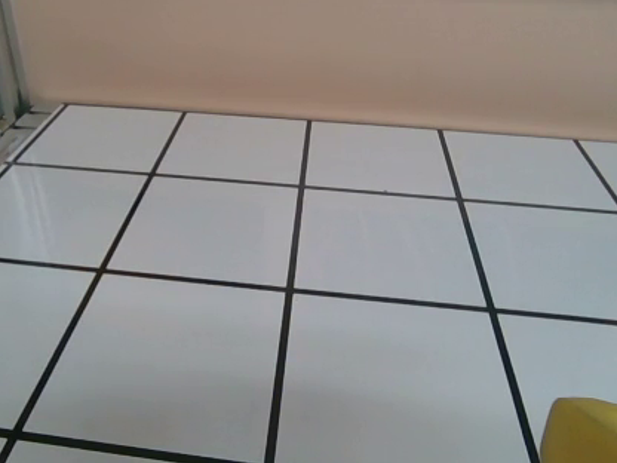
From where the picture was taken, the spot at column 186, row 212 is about 0.35 m away.
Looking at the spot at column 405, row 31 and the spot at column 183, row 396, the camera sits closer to the spot at column 183, row 396.
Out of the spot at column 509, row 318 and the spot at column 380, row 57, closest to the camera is the spot at column 509, row 318.
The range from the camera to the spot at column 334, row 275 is 0.31 m.
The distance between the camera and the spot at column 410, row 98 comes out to 0.49 m.
